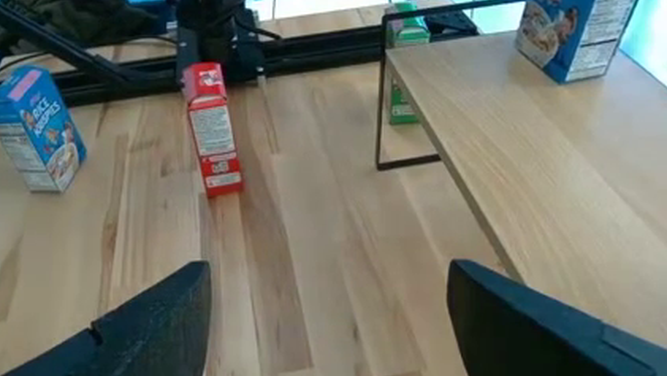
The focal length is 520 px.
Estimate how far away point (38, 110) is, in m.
0.552
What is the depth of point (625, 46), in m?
2.370
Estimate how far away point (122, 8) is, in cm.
107.5
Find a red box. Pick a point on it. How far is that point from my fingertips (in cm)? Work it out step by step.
Where the fingertips would meet: pixel (337, 281), depth: about 10.9 cm
Red box: pixel (205, 91), depth: about 49.9 cm
Forward = object depth - fingertip depth = 49.9 - 10.9 = 39.0 cm
Right of the fingertips: about -9.0 cm
Down from the fingertips: about -11.8 cm
Total distance = sqrt(forward^2 + right^2 + down^2) = sqrt(39.0^2 + (-9.0)^2 + (-11.8)^2) = 41.7 cm
